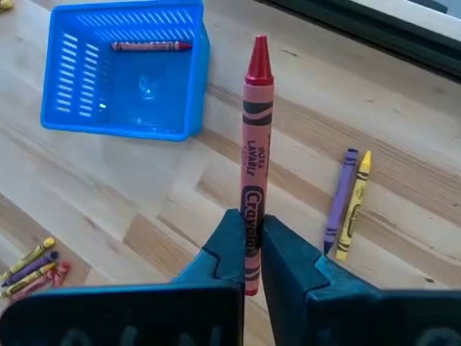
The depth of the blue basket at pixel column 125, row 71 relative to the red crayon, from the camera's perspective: farther.
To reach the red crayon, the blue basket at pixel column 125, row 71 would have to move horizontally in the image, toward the right.
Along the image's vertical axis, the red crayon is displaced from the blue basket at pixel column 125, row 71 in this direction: down.
